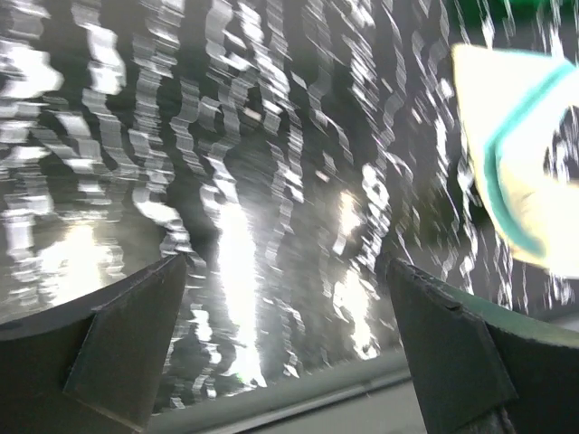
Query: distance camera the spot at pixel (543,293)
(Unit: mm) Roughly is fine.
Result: around 478 mm
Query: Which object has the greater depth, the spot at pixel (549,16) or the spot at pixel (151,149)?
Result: the spot at pixel (549,16)
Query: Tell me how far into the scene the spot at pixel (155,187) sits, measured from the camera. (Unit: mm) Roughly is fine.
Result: around 298 mm
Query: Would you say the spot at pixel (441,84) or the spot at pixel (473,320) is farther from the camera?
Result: the spot at pixel (441,84)
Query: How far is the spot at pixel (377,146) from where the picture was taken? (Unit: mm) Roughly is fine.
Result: around 375 mm
